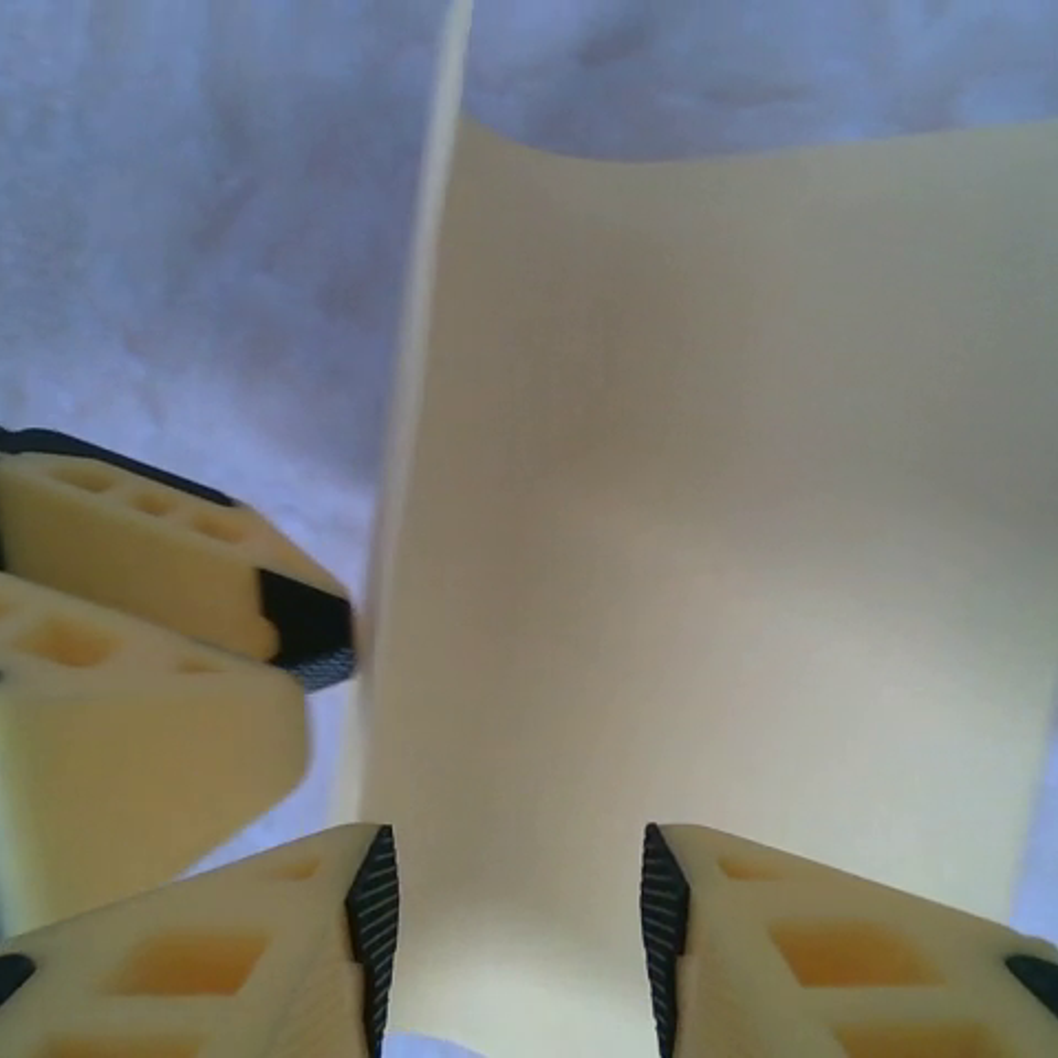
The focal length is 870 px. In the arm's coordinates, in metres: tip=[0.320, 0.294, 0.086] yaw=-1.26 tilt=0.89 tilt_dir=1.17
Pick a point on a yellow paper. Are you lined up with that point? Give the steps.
Yellow paper: at (752, 430)
Going straight down, the gripper lands at: (821, 769)
Gap right in the picture ≈ -0.010 m
Gap up in the picture ≈ 0.060 m
Picture right, in the arm's axes = (cos(yaw), sin(yaw)) = (cos(-1.26), sin(-1.26)) = (0.306, -0.952)
Picture up, in the arm's axes = (-sin(yaw), cos(yaw)) = (0.952, 0.306)
Move = gap right × picture right + gap up × picture up = -0.010 × (0.306, -0.952) + 0.060 × (0.952, 0.306) = (0.054, 0.028) m
Target = tip + move = (0.320, 0.294) + (0.054, 0.028) = (0.374, 0.322) m
Length of the move = √(0.054² + 0.028²) = 0.061 m
Lined up (within 0.02 m)? 0.061 ≥ 0.02, so no
